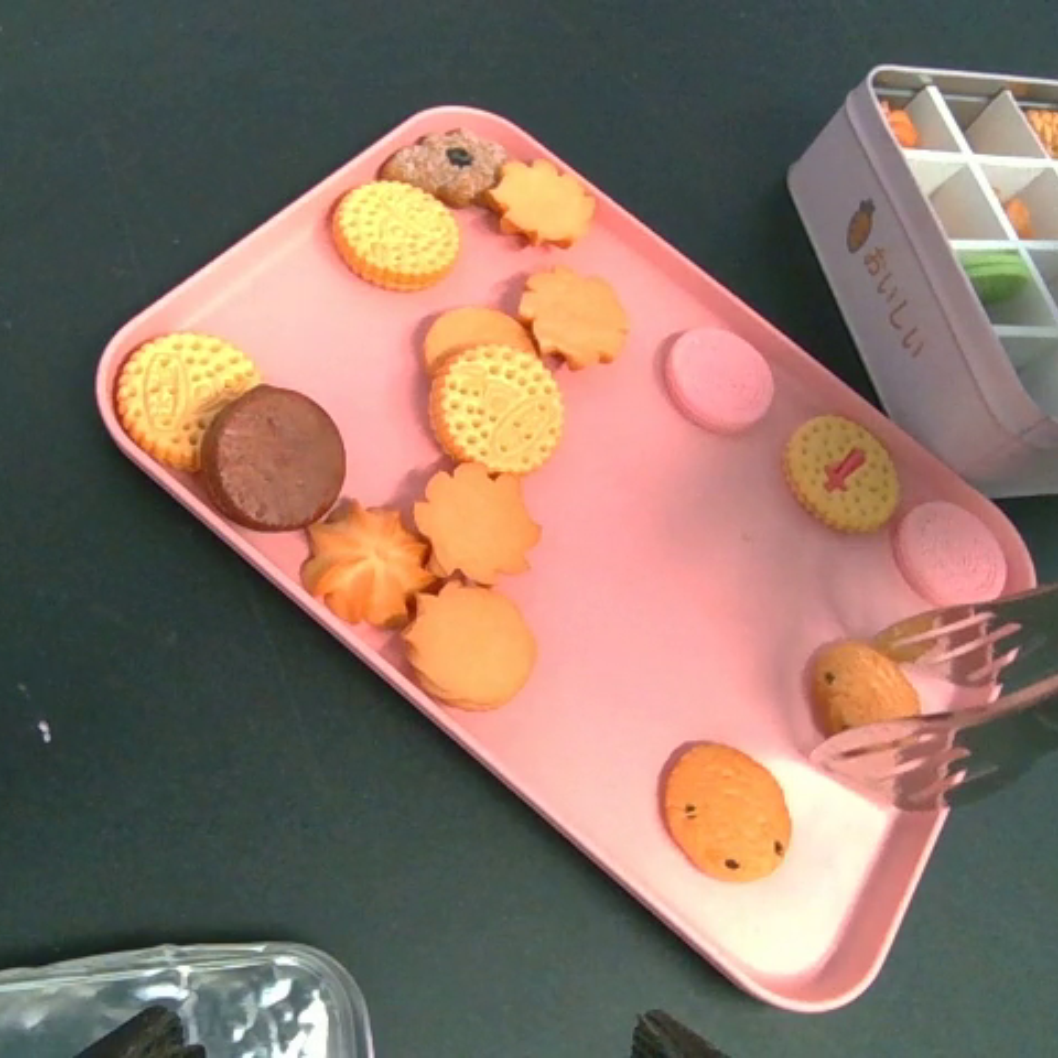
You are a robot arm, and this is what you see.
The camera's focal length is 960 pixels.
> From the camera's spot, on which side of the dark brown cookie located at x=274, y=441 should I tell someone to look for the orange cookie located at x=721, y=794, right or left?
right
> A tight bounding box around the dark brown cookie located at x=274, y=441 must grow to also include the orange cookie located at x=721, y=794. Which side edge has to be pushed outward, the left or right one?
right
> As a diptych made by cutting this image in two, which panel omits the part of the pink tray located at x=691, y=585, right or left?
left
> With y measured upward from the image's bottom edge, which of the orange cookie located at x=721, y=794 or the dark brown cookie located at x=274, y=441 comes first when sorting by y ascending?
the orange cookie
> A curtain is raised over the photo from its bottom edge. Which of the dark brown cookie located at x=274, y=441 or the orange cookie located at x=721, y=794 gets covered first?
the orange cookie
